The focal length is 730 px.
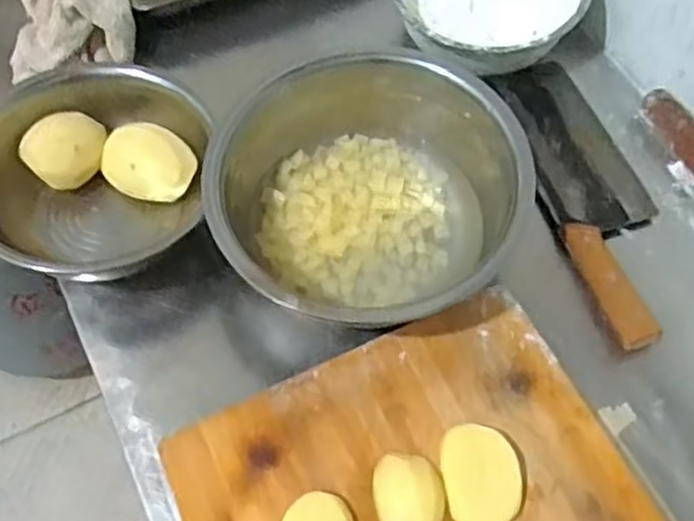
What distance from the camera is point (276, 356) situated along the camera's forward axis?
64.0cm

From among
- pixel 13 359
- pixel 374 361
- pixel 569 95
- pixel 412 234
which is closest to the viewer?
pixel 374 361

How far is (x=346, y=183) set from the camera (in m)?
0.68

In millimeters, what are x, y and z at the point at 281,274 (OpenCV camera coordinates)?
(-59, 13, 659)

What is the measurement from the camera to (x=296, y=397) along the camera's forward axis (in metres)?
0.58

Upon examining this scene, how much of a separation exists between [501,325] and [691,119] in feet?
0.95

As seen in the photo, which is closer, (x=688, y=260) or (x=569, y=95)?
(x=688, y=260)

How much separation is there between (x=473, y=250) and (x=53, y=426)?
3.331 feet

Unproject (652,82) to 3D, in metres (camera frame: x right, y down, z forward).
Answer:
(0.304, -0.177, 0.720)

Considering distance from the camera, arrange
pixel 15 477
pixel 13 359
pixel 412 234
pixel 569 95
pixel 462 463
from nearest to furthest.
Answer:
pixel 462 463, pixel 412 234, pixel 569 95, pixel 13 359, pixel 15 477

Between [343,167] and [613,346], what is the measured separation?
29.1cm

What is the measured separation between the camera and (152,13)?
755 mm

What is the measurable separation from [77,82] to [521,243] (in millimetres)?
435

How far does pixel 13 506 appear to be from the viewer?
1313 millimetres

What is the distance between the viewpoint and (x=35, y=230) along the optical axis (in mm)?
675

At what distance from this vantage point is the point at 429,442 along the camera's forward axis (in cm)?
56.0

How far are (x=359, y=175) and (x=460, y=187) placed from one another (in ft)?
0.31

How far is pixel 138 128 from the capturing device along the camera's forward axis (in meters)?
0.67

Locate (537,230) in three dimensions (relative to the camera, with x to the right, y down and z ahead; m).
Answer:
(0.176, -0.028, 0.671)

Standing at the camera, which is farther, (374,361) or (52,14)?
(52,14)

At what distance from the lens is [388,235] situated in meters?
0.67

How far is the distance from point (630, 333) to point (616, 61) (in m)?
0.32
